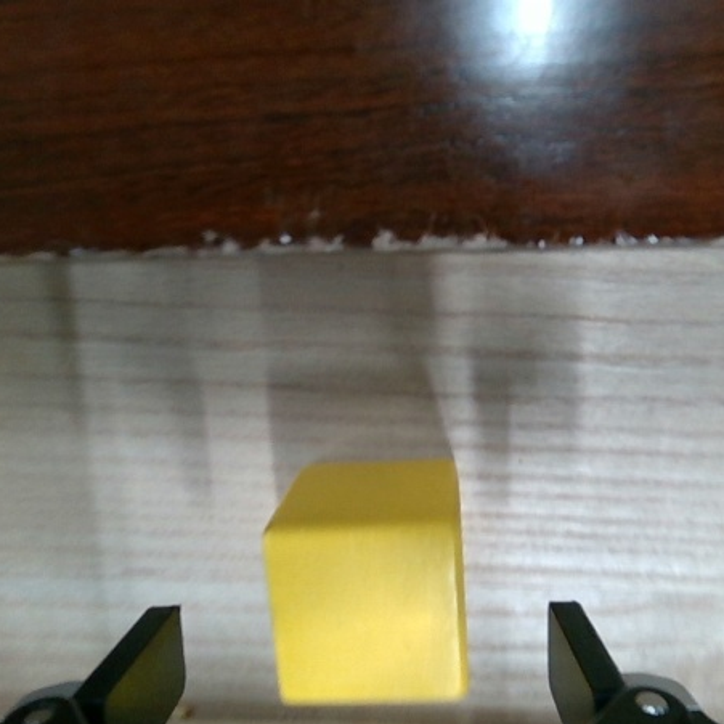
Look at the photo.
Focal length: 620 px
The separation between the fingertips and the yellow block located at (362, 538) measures 2.6 cm.
